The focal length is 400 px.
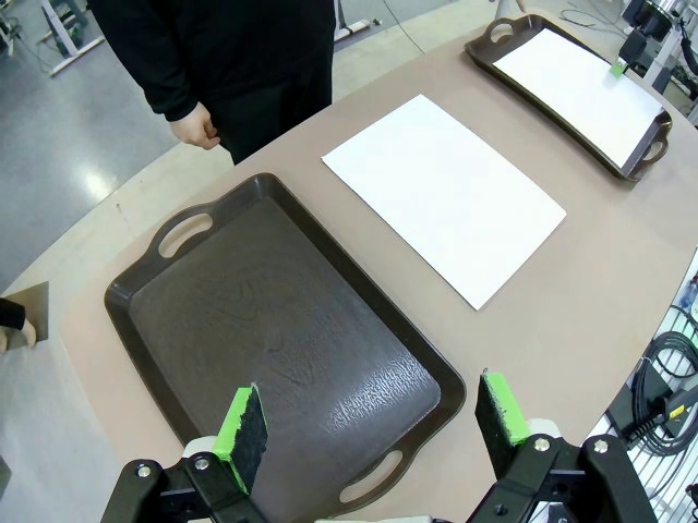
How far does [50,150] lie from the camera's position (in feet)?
5.93

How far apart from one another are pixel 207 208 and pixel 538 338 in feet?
1.50

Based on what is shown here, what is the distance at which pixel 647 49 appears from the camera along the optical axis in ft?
4.70

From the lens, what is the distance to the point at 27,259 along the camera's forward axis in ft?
4.99

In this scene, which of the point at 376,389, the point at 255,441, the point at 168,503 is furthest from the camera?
the point at 376,389

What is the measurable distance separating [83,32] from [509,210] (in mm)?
3531

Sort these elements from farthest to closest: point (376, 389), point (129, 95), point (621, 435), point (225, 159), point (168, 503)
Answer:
point (129, 95)
point (225, 159)
point (621, 435)
point (376, 389)
point (168, 503)

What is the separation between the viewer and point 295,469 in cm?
39.1

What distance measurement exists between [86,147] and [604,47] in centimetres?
332.8

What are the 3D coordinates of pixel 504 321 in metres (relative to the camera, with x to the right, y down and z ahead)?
(0.194, 0.072, 0.452)

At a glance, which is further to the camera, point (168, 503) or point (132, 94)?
point (132, 94)

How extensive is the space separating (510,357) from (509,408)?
0.36 metres

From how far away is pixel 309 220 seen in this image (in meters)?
0.49

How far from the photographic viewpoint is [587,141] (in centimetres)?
52.9

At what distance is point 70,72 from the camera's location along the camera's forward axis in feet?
6.95

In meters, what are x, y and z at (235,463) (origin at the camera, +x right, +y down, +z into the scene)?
(-0.030, 0.055, 0.096)

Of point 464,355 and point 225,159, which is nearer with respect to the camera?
point 464,355

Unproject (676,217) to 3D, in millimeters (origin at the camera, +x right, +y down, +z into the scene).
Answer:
(574, -80, 506)

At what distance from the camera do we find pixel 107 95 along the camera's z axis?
1.96m

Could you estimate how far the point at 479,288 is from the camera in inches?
18.49

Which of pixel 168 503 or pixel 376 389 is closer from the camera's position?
pixel 168 503

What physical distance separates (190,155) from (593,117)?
1645mm

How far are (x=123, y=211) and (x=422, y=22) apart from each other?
1.98 m
